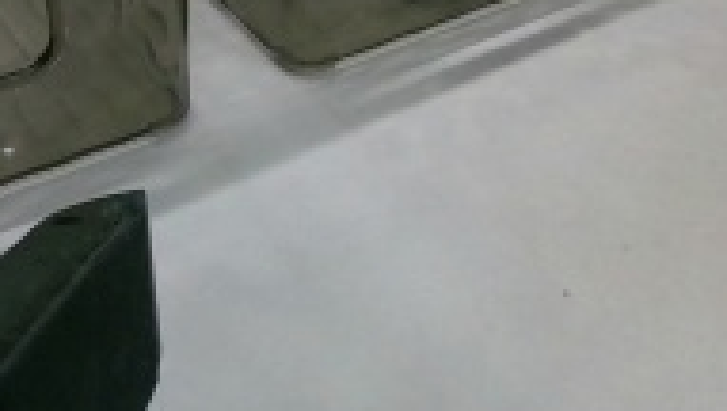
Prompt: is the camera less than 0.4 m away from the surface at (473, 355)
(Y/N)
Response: Y

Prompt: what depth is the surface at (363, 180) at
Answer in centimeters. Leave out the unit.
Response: 21.3

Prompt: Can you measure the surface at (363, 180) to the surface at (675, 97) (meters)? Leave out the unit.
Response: 0.110

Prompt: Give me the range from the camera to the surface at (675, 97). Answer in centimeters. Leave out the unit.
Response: 25.4

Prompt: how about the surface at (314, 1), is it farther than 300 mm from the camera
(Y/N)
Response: N

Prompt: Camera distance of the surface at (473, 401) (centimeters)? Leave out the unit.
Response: 17.2

